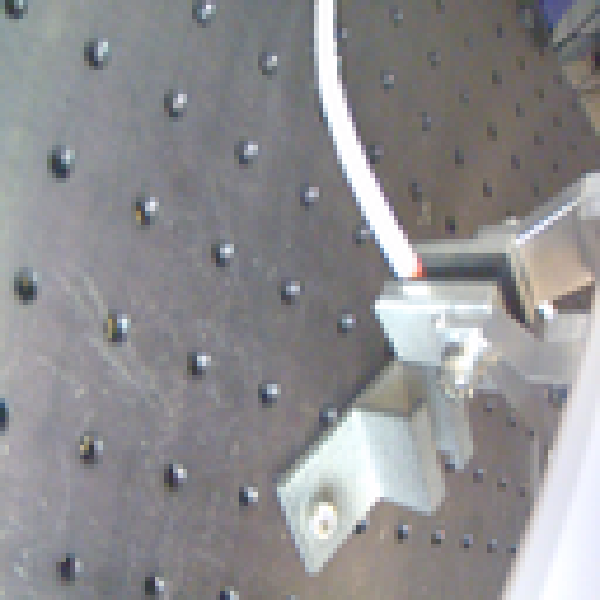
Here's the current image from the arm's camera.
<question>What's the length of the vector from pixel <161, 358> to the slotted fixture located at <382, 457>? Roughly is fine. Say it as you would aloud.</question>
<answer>Eight centimetres.</answer>
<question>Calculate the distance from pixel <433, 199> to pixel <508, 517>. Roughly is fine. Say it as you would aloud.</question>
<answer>Thirteen centimetres.</answer>
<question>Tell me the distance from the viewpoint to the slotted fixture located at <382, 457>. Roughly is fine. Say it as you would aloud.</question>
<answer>Sixteen centimetres.</answer>
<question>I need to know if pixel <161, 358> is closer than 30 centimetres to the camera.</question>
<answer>Yep.</answer>
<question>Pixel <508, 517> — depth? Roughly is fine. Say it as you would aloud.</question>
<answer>Twenty-three centimetres.</answer>
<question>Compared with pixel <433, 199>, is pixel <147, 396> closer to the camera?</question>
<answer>Yep.</answer>
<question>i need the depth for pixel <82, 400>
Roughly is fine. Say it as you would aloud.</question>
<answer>Eleven centimetres.</answer>
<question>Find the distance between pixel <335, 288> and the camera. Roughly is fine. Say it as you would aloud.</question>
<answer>Sixteen centimetres.</answer>
